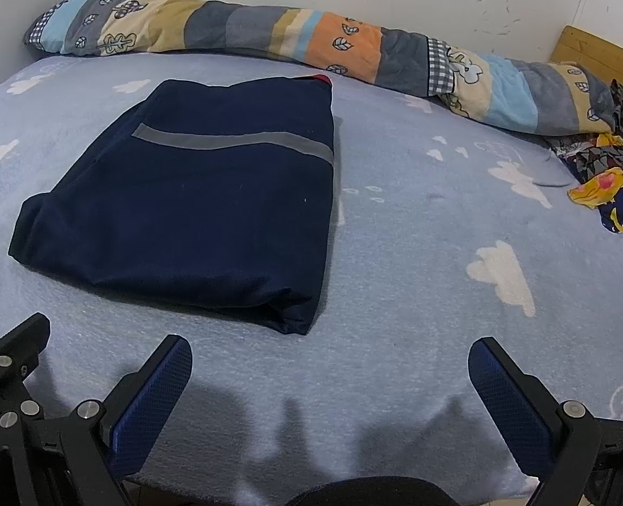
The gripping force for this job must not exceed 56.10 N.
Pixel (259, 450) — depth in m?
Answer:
0.184
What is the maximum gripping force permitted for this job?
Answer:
The maximum permitted gripping force is 56.10 N.
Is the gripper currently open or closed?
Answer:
The gripper is open.
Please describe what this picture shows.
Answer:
The picture shows a navy fabric item with a grey stripe lying on a light blue bed with a pale cloud pattern, with multicoloured patchwork bedding along the far edge and black gripper fingers in the foreground.
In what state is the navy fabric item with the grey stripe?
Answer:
The navy fabric item is folded.
